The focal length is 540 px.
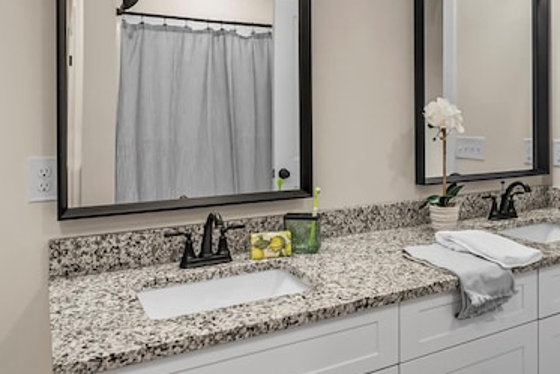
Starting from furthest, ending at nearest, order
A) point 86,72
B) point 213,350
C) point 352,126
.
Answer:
point 352,126 > point 86,72 > point 213,350

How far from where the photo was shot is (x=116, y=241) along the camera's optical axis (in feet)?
5.42

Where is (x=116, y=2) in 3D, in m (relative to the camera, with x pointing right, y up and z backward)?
(-0.47, 0.54, -1.60)

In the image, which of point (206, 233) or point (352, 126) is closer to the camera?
point (206, 233)

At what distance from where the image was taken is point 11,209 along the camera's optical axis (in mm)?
1563

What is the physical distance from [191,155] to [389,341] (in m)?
0.81

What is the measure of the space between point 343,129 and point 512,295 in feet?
2.67

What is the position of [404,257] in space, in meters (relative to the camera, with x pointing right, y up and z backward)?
(0.39, -0.22, -1.66)

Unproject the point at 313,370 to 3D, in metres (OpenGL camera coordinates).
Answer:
(0.08, -0.43, -1.29)

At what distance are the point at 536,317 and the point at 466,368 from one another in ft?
1.04

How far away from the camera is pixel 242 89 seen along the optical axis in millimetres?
1770

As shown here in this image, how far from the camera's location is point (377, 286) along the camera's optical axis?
1.39 metres

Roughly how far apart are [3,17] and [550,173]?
7.33 ft

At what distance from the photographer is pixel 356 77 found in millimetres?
1959

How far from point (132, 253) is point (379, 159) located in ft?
3.06

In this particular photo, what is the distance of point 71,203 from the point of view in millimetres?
1595

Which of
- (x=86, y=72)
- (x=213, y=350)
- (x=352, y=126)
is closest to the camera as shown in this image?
(x=213, y=350)

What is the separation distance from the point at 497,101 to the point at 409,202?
2.17ft

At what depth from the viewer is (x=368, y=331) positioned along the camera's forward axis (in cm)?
135

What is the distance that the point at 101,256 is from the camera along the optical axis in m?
1.64

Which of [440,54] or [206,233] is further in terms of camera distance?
[440,54]

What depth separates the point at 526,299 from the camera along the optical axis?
1.59 meters

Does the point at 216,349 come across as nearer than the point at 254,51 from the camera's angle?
Yes
